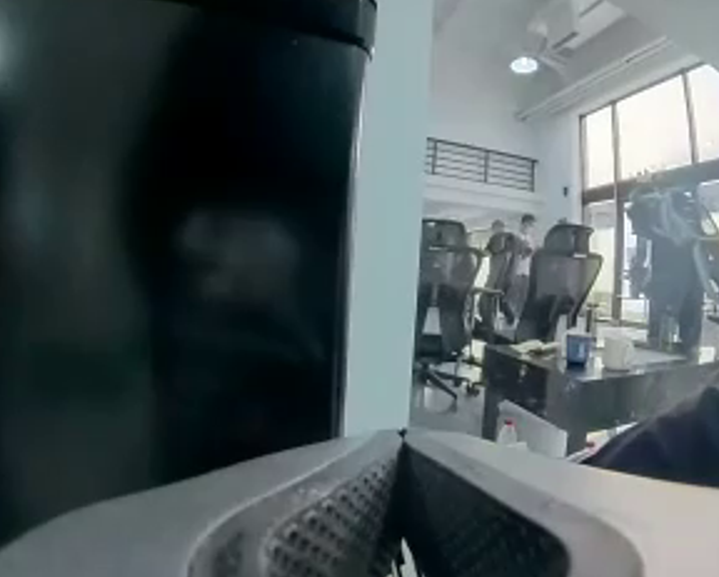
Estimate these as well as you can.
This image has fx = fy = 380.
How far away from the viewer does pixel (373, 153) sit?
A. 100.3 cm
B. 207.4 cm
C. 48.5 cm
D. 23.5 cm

A

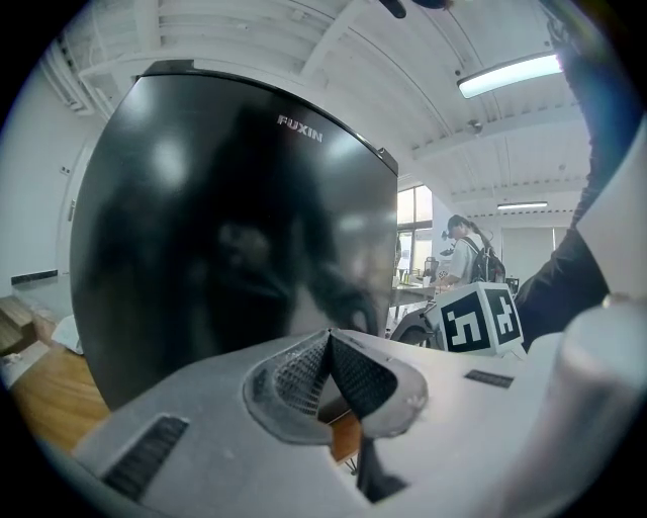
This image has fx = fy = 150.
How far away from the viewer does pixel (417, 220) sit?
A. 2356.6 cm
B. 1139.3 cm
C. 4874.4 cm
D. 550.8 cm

D

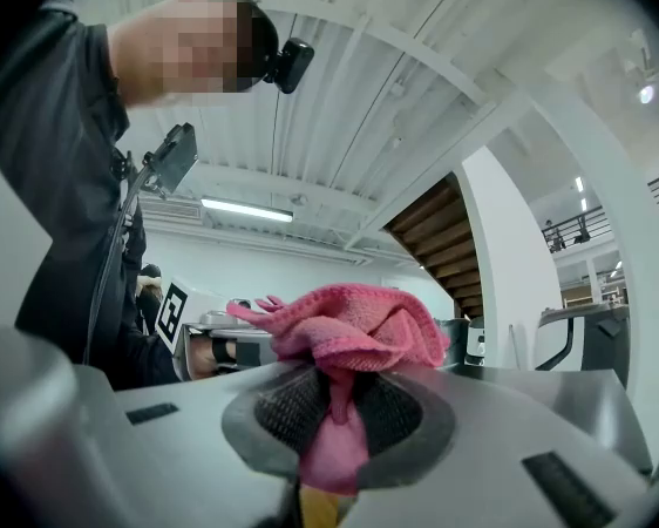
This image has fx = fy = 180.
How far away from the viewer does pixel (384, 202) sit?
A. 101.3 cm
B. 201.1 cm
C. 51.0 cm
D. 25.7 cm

B

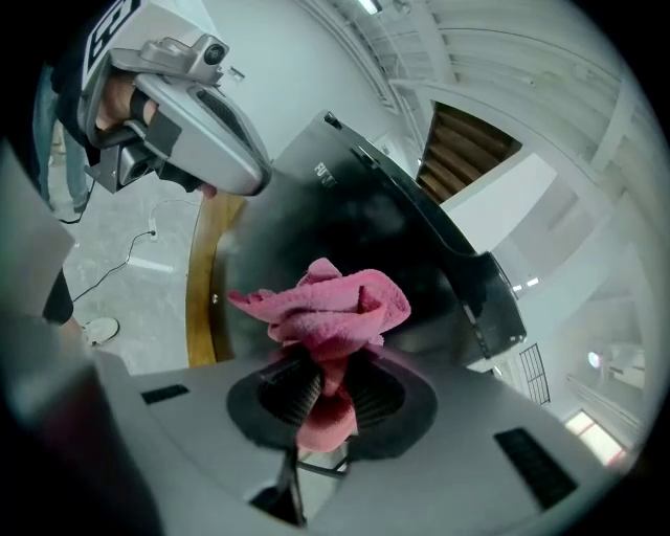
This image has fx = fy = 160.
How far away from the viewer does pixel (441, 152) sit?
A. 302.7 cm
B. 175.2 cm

B

